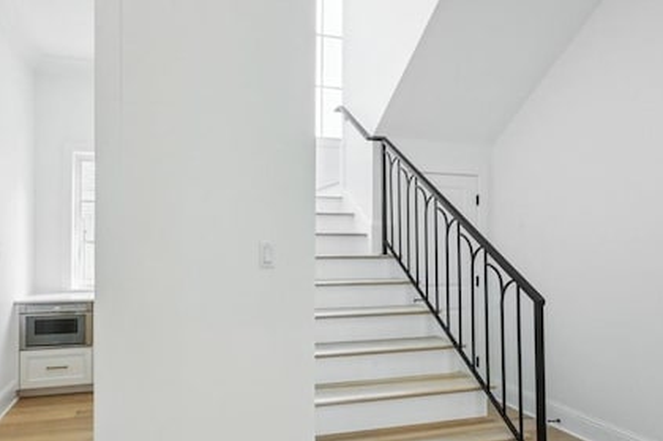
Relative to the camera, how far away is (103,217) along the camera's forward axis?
5.33 ft

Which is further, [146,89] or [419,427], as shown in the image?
[419,427]

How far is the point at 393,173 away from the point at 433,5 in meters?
1.24

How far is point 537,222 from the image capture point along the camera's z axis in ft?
12.2

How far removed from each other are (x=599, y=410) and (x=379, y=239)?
1834 mm

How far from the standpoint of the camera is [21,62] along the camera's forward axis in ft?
13.0

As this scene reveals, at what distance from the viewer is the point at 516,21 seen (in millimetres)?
3354

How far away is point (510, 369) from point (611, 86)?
6.92 feet

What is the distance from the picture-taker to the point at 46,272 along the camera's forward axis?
4267mm

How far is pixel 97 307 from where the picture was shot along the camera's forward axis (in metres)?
1.61

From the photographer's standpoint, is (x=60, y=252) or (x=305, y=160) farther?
(x=60, y=252)

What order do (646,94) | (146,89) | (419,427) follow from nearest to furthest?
(146,89), (419,427), (646,94)

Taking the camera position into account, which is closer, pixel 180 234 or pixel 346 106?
pixel 180 234

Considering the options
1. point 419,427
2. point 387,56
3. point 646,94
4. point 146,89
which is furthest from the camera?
point 387,56

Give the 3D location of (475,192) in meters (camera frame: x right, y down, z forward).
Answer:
(1.17, -0.22, 4.09)

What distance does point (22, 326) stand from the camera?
12.1 ft

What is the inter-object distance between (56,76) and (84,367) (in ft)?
9.18

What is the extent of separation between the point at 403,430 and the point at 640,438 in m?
1.52

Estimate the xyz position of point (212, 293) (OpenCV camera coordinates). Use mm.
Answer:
(-469, 284, 1780)

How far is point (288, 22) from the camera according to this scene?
1.94m

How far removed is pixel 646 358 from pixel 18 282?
4657 millimetres

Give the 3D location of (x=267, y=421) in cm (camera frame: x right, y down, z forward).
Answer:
(-26, 81, 183)

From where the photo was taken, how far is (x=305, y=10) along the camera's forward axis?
197 cm
